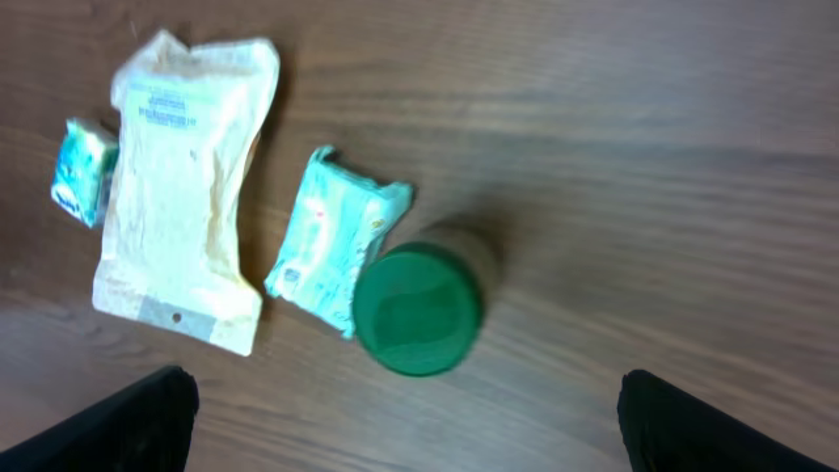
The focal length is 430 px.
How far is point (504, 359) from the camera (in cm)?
28.5
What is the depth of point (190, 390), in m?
0.090
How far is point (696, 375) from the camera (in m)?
0.250
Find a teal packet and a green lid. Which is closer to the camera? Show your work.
Teal packet: at (348, 210), depth ≈ 26.8 cm
Green lid: at (417, 308), depth ≈ 20.6 cm
Depths: 20.6 < 26.8
Closer to the camera: green lid
